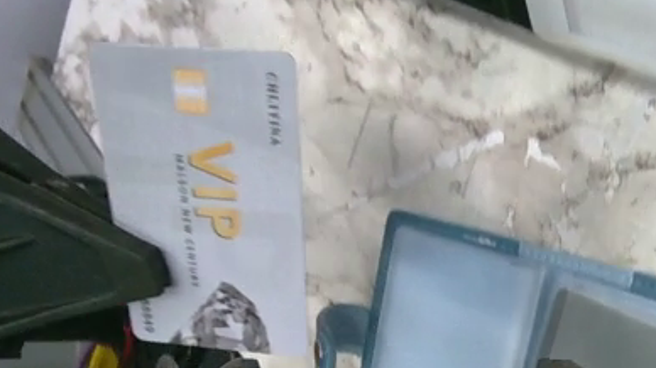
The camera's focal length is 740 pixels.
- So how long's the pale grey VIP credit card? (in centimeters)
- 8.2 cm
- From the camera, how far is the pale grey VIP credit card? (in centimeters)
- 19.1 cm
